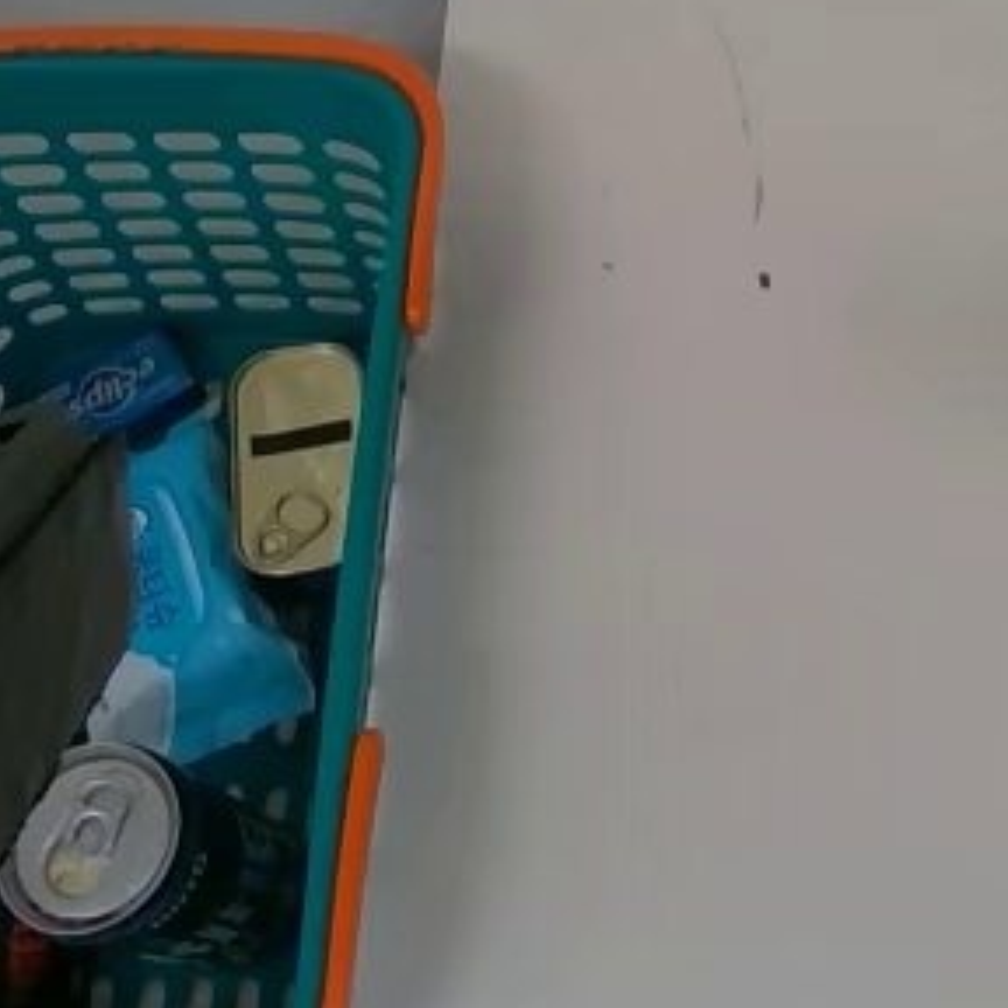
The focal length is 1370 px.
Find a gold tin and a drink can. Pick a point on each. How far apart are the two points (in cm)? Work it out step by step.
Gold tin: at (299, 460), depth ≈ 56.3 cm
Drink can: at (96, 841), depth ≈ 39.7 cm
Gap across the image ≈ 9.6 cm
Depth gap = 56.3 - 39.7 = 16.6 cm
Straight-line distance = √(gap across the image² + depth gap²) = √(9.6² + 16.6²) = 19.2 cm
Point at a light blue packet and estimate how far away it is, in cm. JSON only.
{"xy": [197, 617], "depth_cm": 52.4}
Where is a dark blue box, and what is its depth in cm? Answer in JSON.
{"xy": [131, 383], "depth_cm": 60.6}
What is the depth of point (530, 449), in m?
0.47
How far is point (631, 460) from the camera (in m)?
0.47
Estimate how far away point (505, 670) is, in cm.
43.7
